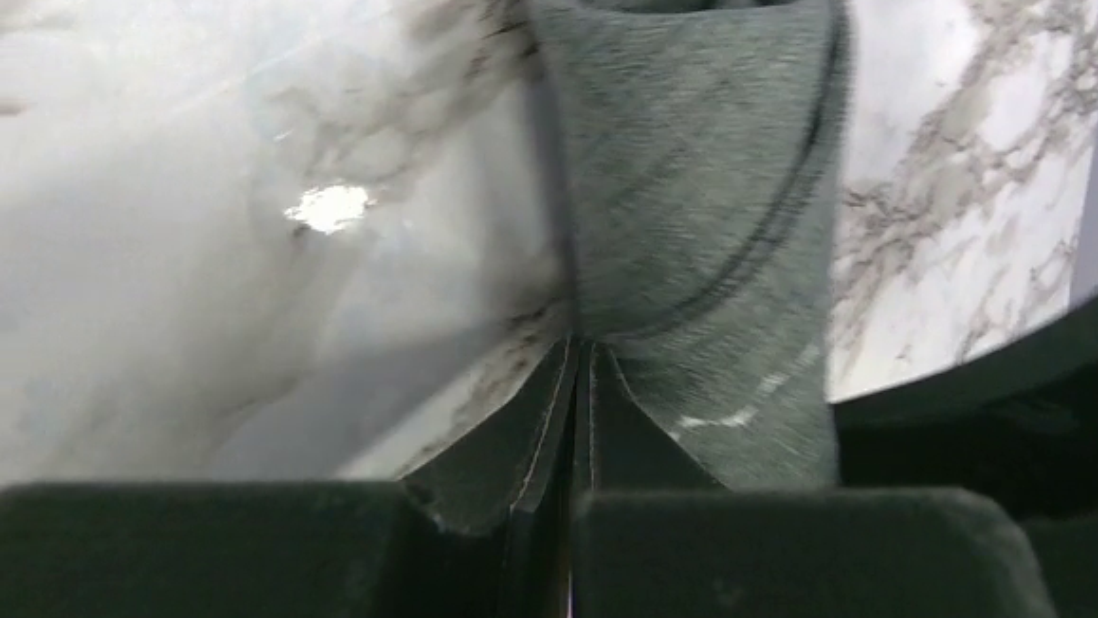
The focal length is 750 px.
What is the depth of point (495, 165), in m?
0.143
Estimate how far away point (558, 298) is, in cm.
16.5
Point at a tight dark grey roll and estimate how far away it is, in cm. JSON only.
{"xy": [689, 23], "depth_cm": 11.2}
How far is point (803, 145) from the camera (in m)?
0.126
